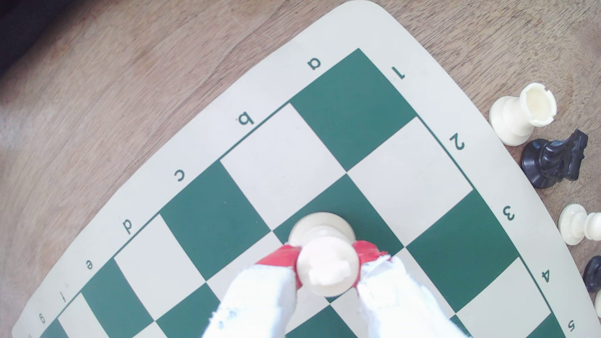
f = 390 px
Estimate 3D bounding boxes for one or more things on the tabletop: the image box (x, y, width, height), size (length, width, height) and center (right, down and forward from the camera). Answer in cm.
black chess piece: [521, 129, 67, 59], [2.0, 1.5, 3.8], [9.7, -0.4, 12.2] cm
white chess pawn: [489, 83, 68, 63], [1.9, 1.9, 3.3], [8.4, -2.1, 12.7] cm

